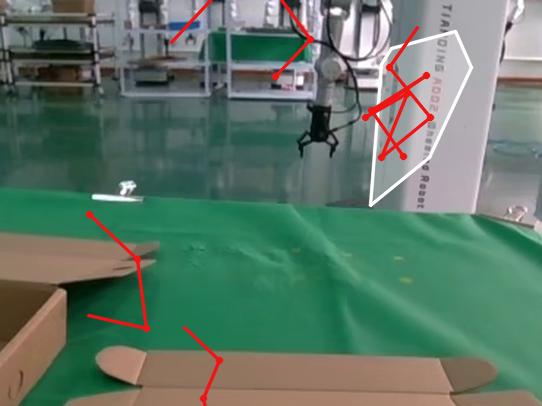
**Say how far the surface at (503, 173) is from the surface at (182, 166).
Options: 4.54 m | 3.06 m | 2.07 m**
2.07 m

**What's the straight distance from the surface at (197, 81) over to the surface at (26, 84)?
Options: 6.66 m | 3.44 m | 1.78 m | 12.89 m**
1.78 m

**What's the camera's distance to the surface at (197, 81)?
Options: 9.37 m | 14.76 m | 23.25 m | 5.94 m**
5.94 m

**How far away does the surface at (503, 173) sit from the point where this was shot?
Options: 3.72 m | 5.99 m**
3.72 m

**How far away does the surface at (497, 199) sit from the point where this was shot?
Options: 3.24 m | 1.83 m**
3.24 m

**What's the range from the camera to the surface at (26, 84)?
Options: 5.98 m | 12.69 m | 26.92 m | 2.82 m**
5.98 m

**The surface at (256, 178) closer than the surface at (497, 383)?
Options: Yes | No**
No

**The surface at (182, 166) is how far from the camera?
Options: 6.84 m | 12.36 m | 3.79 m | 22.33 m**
3.79 m

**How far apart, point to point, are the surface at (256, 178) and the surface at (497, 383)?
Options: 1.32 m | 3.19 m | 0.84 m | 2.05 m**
3.19 m

